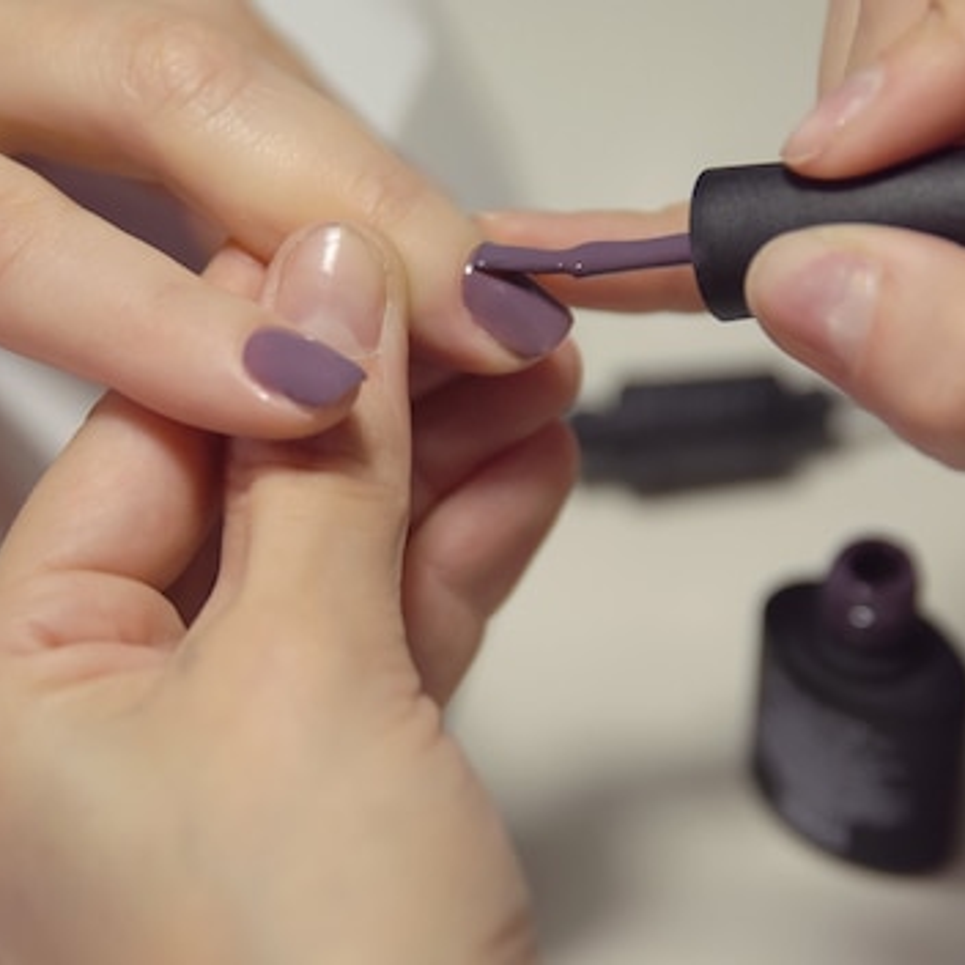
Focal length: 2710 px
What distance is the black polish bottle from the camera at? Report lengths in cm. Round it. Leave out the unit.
41
